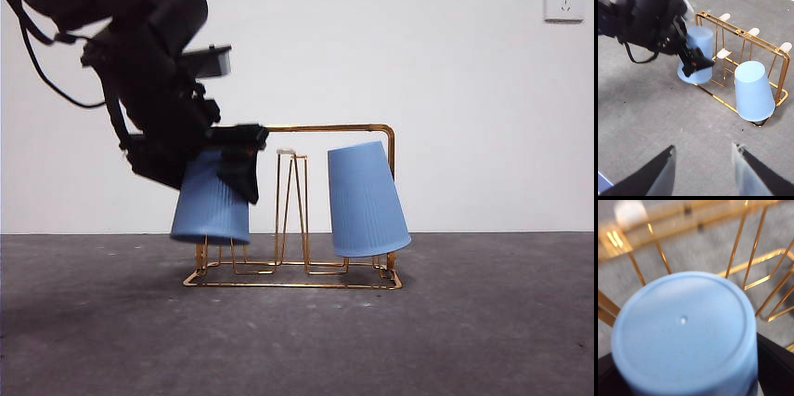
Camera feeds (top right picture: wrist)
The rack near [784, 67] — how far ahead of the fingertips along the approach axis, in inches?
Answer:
Around 13.1 in
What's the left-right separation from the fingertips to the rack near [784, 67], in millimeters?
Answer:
144 mm right
